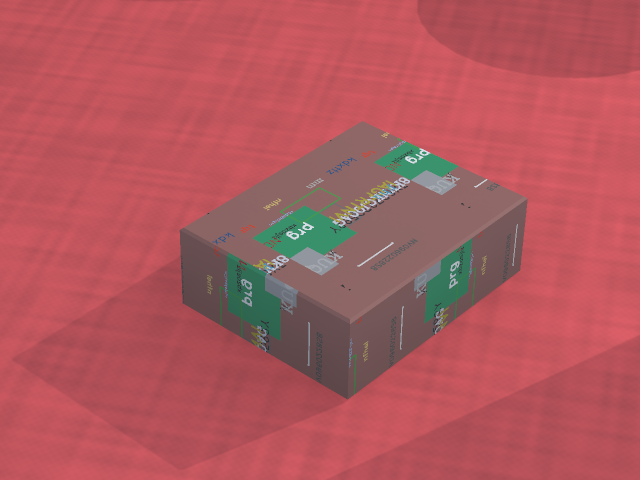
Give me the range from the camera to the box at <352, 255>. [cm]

Maybe 46.6cm.

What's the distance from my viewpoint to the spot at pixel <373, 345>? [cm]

45.6cm, roughly.

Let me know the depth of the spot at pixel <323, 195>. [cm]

It's roughly 49.0cm from the lens.

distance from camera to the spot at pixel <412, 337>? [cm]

47.1cm, roughly.

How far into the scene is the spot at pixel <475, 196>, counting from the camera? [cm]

Estimated at 49.0cm.

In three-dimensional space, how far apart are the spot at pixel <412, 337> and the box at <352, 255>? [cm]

~2.9cm

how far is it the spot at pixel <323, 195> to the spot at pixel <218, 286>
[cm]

My estimate is 4.2cm.

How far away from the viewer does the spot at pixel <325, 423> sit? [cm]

I'd say 45.1cm.

